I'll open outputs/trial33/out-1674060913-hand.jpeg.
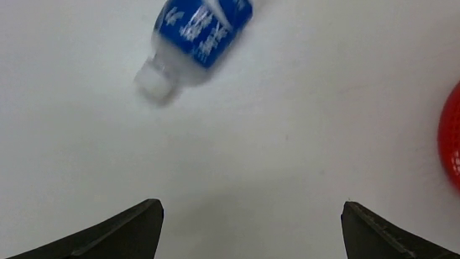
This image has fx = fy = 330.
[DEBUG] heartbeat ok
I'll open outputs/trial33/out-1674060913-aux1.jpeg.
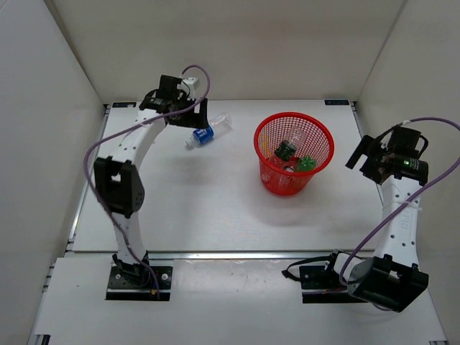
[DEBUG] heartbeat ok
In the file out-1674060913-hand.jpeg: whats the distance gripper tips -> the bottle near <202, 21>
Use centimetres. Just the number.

18.2

